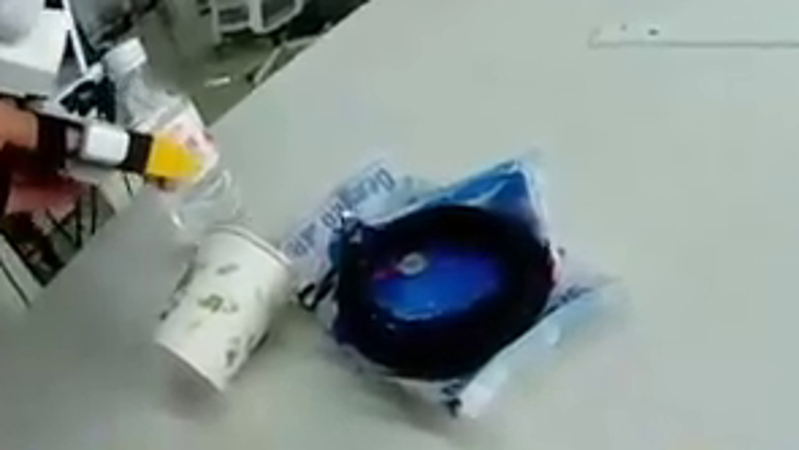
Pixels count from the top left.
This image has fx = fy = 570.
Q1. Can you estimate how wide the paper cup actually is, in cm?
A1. 5.5 cm.

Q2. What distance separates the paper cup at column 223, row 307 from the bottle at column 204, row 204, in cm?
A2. 15.3 cm.

